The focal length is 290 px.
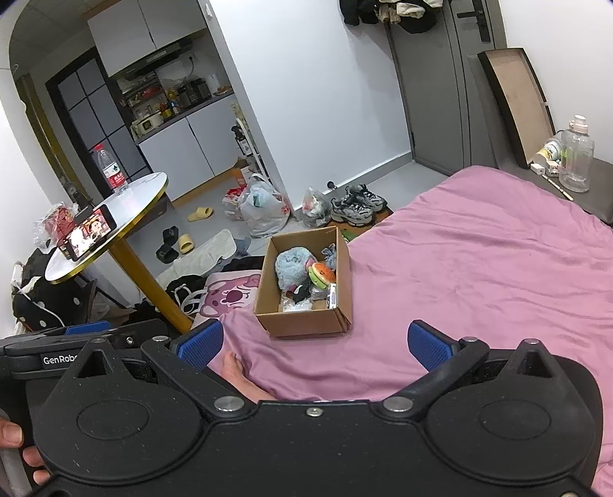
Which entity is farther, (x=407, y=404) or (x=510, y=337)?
(x=510, y=337)

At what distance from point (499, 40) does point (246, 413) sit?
4.493 ft

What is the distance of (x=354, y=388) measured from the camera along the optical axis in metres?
0.413

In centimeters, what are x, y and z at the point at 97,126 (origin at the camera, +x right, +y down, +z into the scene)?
(-208.0, -121.3, 210.6)

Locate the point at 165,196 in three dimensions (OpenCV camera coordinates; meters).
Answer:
(-1.477, -0.548, 2.726)

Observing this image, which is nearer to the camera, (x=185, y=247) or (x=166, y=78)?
(x=185, y=247)

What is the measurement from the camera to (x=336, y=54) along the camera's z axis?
49.13 inches

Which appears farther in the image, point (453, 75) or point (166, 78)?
point (166, 78)

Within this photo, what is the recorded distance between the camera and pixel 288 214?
5.359ft

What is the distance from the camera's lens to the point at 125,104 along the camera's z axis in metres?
2.077

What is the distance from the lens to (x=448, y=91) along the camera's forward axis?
1.184 m

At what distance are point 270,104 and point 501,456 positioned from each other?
1457 mm

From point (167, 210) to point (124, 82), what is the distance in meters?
1.368

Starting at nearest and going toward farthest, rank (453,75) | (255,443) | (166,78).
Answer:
1. (255,443)
2. (453,75)
3. (166,78)

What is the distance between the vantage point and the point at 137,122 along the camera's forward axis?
204.3cm

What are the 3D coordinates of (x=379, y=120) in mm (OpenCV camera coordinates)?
(429, -761, 1549)

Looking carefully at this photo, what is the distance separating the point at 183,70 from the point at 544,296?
119.70 inches

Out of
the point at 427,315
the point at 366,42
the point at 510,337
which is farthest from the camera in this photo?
the point at 366,42

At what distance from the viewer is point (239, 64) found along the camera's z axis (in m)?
1.102

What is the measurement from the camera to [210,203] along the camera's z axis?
2216 millimetres

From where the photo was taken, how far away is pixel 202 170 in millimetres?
2386

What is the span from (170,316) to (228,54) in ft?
3.933

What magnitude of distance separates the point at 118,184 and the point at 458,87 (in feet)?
5.125
